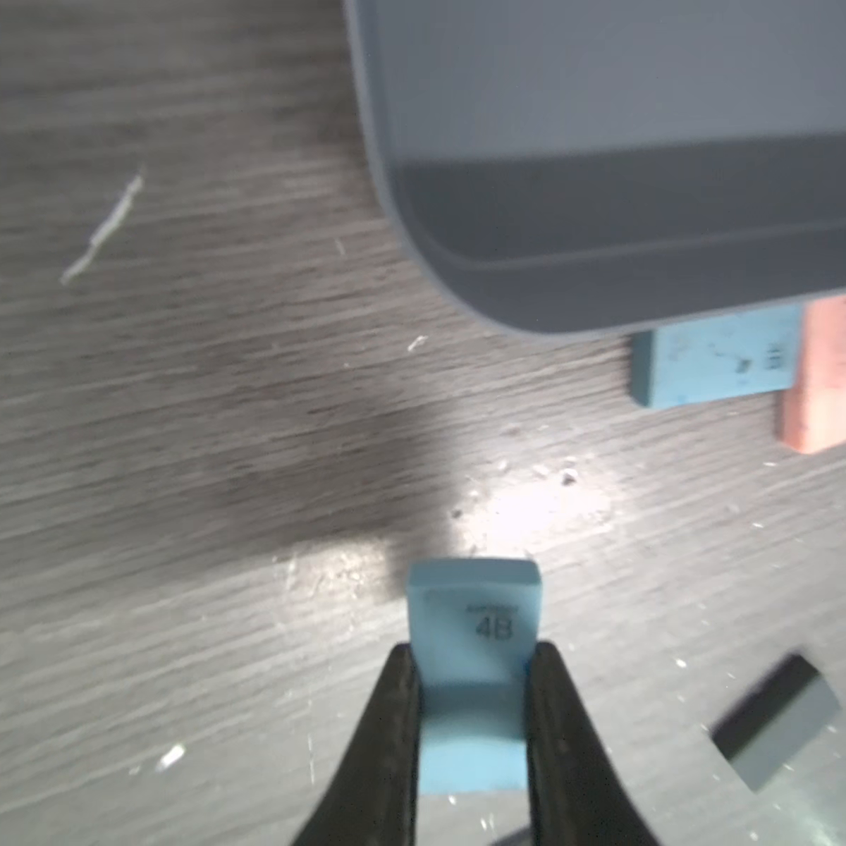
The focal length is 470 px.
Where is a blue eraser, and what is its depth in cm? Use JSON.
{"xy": [722, 357], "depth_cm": 11.9}
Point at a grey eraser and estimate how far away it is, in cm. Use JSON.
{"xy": [779, 718], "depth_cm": 16.6}
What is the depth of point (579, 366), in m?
0.12
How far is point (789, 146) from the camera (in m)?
0.12
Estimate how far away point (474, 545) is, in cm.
12.4
